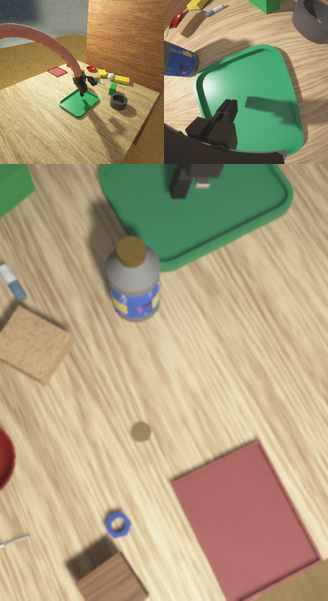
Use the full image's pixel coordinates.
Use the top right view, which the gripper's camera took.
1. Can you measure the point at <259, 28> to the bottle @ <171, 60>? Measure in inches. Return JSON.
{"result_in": 6.6}
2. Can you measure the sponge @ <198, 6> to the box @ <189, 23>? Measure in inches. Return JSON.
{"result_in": 3.2}
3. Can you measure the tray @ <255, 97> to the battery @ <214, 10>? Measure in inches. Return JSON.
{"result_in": 9.2}
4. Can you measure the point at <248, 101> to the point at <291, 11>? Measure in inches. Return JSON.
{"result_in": 8.5}
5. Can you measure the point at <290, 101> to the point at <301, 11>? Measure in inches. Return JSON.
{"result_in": 6.0}
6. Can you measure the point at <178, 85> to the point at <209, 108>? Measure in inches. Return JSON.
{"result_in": 5.1}
